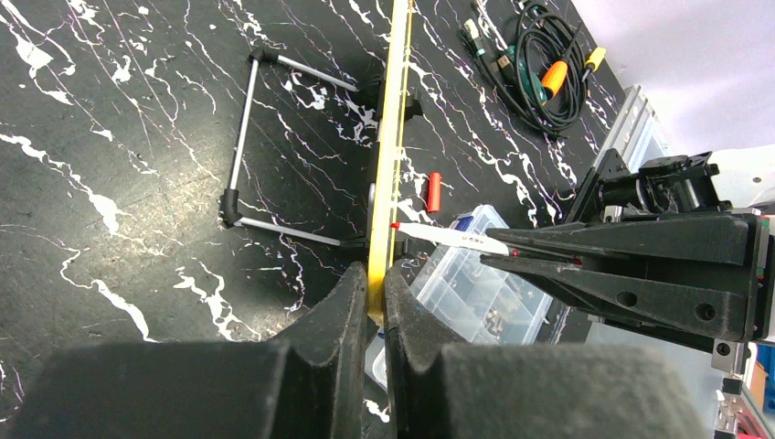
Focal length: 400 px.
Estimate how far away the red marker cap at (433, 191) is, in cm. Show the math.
Actual size ~ 4.3 cm
Endpoints: (433, 212), (434, 172)
Apparent size = sqrt((434 - 433)**2 + (212 - 172)**2) = 40 px
Distance from the camera = focal length * actual size / apparent size = 400 * 4.3 / 40 = 43.0 cm
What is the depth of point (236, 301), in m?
0.293
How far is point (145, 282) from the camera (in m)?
0.264
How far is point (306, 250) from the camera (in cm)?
33.0
